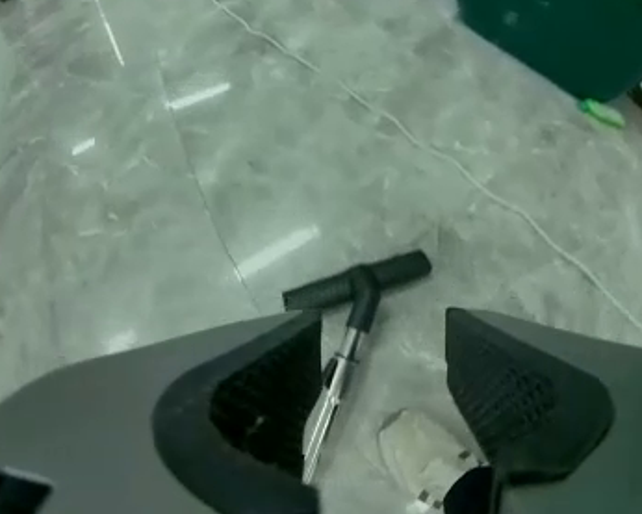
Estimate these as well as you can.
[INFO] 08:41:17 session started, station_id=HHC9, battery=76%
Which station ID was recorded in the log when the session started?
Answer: The station ID recorded was HHC9.
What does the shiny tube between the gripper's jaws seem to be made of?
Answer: It seems to be made of polished metal.
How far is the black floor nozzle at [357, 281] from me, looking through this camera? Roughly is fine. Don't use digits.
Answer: Four hundred sixty-eight millimetres.
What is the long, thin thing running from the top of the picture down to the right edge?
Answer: It looks like a thin white cord or cable lying on the floor.
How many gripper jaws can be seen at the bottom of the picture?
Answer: Two jaws.
